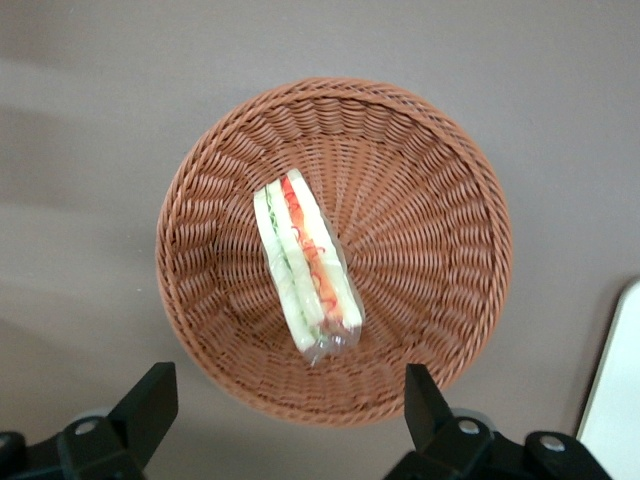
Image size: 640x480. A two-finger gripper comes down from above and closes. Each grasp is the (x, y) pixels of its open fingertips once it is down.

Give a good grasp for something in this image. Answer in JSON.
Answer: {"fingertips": [[255, 305], [372, 268]]}

